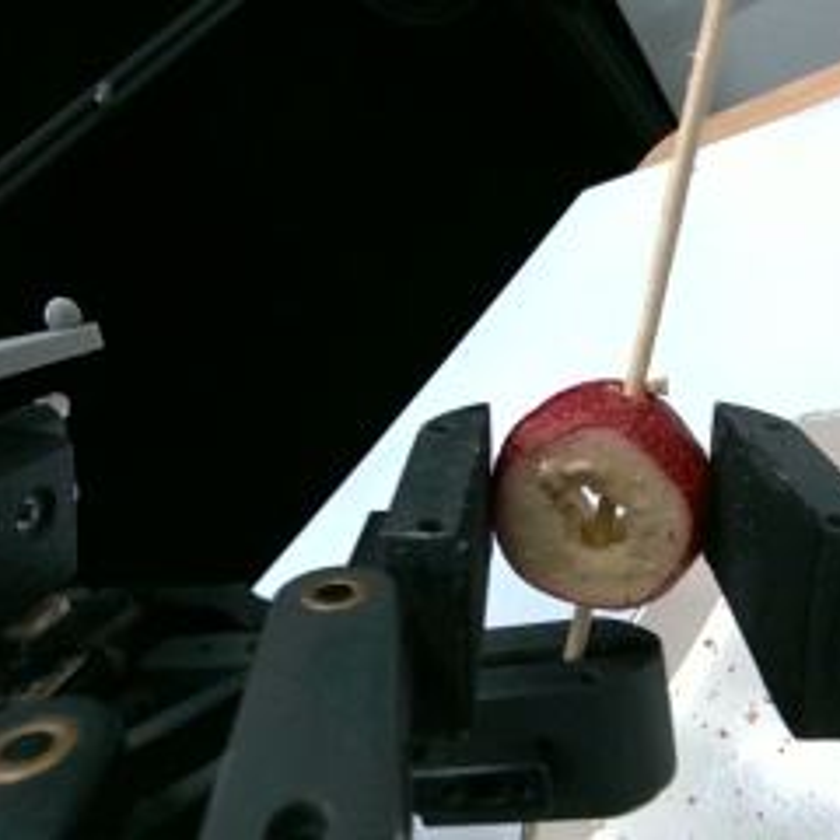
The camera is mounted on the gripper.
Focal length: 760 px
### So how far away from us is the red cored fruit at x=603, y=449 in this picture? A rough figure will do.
That's 0.09 m.

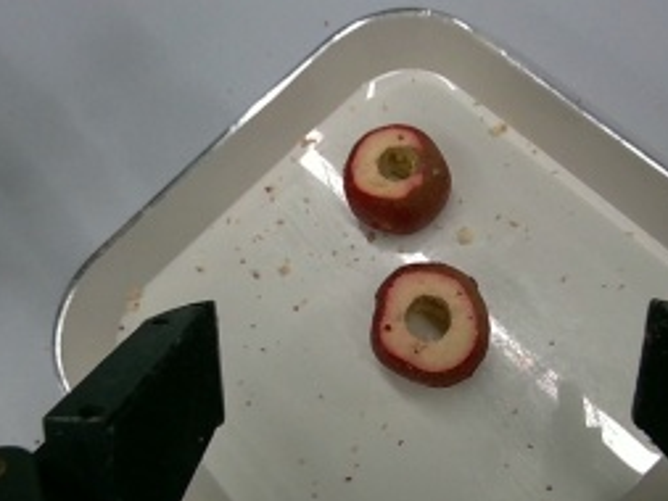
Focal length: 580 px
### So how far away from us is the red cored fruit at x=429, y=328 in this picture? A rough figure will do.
That's 0.14 m.

